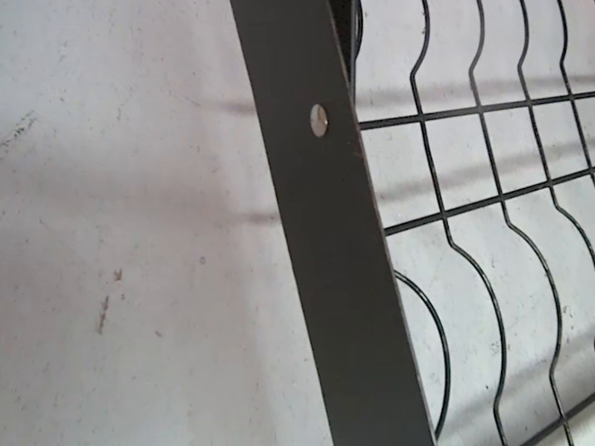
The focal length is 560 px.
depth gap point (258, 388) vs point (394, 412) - 5.6 cm
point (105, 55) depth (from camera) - 18.7 cm
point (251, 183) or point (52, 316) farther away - point (251, 183)
